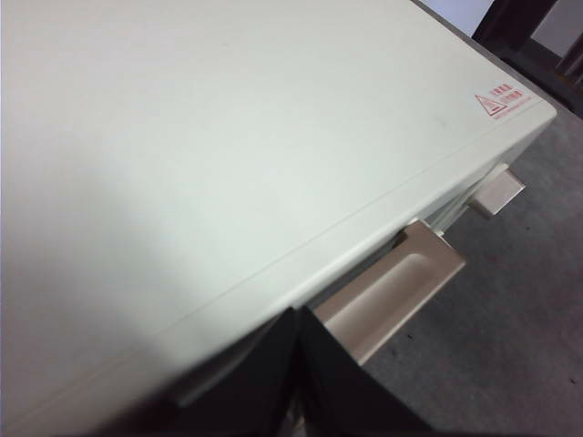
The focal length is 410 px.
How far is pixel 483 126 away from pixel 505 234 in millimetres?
325

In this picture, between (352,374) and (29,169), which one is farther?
(29,169)

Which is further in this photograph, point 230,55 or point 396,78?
point 396,78

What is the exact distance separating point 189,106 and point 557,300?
0.451 m

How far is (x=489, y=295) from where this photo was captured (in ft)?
1.391

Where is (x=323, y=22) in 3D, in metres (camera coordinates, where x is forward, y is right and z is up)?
(0.230, 0.014, 0.109)

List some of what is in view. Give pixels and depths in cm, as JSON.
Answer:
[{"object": "handle", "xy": [393, 292], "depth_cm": 14.7}]

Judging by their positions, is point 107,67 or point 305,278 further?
point 107,67

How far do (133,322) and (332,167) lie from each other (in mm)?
90

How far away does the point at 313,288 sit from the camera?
0.429 ft

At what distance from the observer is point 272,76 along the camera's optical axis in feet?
0.612

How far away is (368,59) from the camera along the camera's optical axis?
219 mm

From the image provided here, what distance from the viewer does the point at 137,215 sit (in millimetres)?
127

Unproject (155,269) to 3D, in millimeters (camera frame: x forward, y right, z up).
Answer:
(118, -41, -14)

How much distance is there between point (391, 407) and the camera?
0.070 meters

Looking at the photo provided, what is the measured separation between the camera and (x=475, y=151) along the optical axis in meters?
0.194

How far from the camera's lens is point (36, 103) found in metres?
0.143

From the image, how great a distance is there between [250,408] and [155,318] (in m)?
0.048
